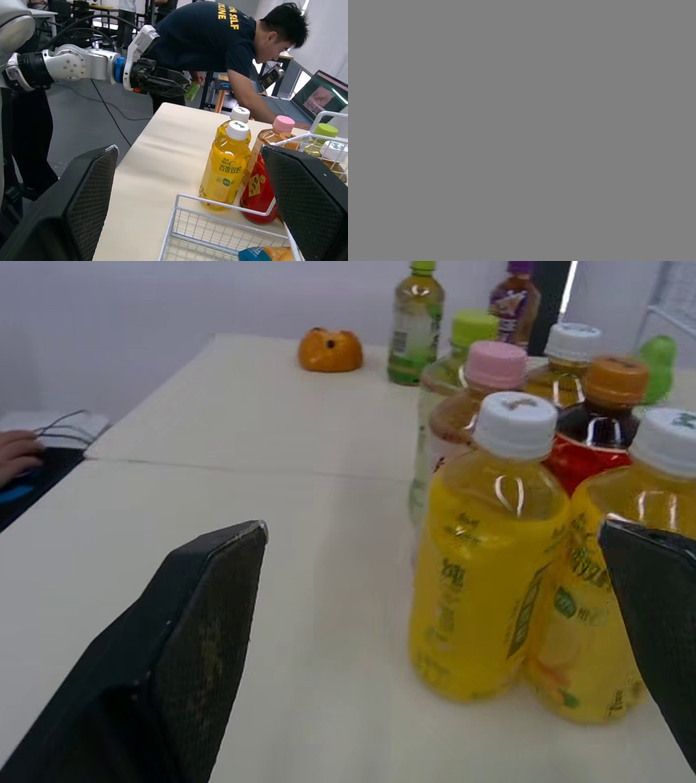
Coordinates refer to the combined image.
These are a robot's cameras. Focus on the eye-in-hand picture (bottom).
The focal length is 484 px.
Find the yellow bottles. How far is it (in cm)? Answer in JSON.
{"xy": [491, 549], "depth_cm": 19.5}
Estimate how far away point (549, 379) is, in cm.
30.1
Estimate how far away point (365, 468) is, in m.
0.441
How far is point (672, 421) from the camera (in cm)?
17.9
